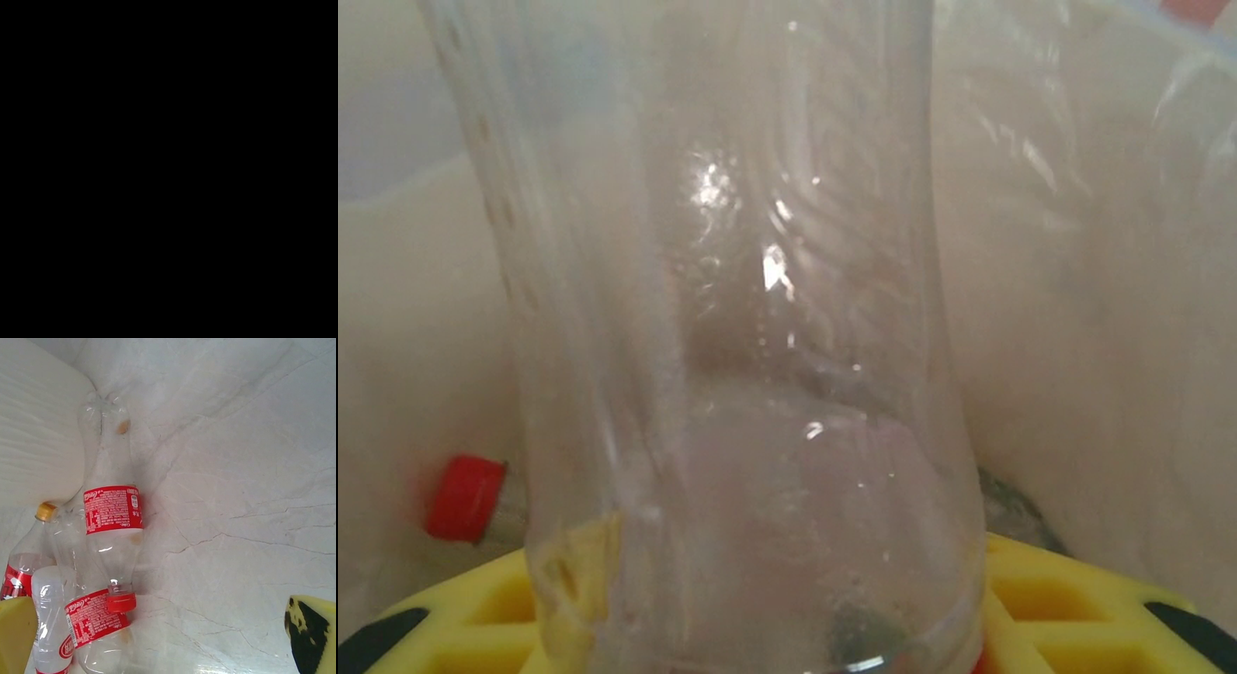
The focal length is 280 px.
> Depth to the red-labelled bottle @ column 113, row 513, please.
~0.276 metres
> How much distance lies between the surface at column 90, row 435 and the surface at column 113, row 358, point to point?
~0.114 metres
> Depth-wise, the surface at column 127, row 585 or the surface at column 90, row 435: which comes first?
The surface at column 127, row 585
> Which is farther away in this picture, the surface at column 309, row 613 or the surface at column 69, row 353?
The surface at column 69, row 353
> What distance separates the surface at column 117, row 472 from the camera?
~0.348 metres
